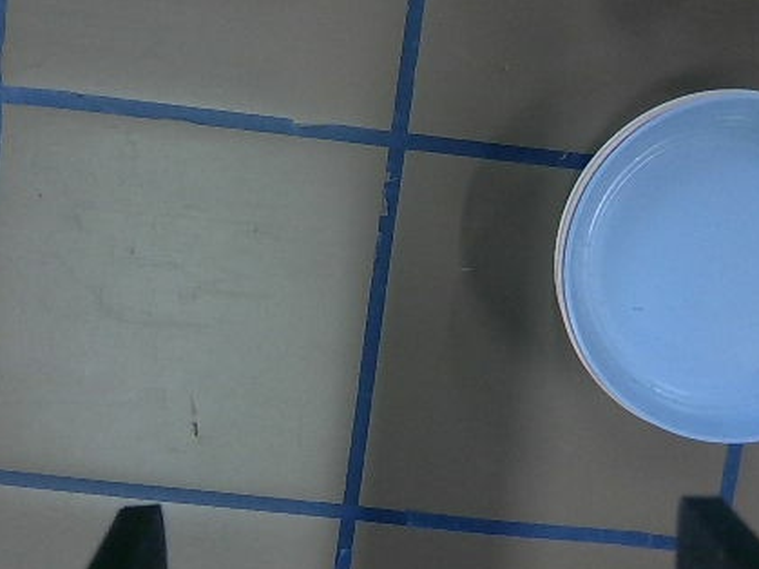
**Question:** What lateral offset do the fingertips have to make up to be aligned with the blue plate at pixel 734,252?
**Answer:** Right by 22.2 centimeters.

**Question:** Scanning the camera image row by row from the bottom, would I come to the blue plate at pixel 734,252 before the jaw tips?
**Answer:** No.

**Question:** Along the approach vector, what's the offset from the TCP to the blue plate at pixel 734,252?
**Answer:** 36.3 centimeters.

